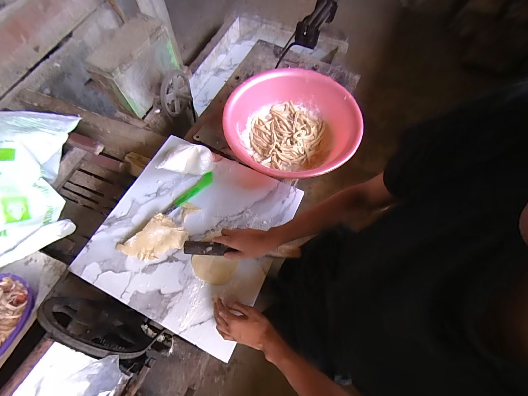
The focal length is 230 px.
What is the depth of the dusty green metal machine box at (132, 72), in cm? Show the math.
Edge pixels: (95, 81), (160, 21)
True span ≈ 38.8 cm
Span in pixels = √((160 - 95)² + (81 - 21)²) = 88 px
Distance = focal length · true span / span in pixels = 230 · 38.8 / 88 = 101.4 cm
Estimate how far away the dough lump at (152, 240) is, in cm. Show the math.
Edge pixels: (128, 256), (174, 221)
True span ≈ 15.9 cm
Span in pixels = √((174 - 128)² + (256 - 221)²) = 58 px
Distance = focal length · true span / span in pixels = 230 · 15.9 / 58 = 63.1 cm
